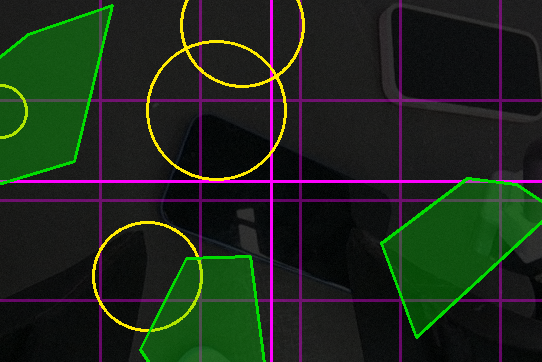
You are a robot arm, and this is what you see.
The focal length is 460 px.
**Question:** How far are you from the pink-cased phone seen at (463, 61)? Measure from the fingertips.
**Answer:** 28.1 centimeters

